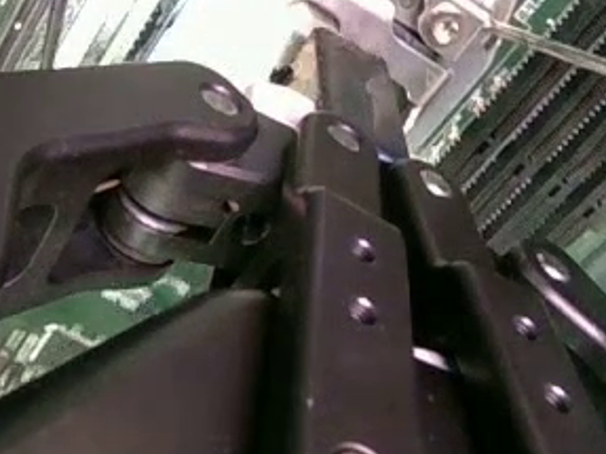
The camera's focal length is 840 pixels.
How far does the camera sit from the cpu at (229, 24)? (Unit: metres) Roughly 0.159m.
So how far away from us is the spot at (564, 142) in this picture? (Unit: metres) Somewhere near 0.182m.
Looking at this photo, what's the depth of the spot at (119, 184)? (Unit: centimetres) About 11.0cm.
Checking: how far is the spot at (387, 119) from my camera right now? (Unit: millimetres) 145mm.
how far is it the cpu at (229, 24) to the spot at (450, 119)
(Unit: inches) 2.1in or so.
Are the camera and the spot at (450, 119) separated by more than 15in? No.
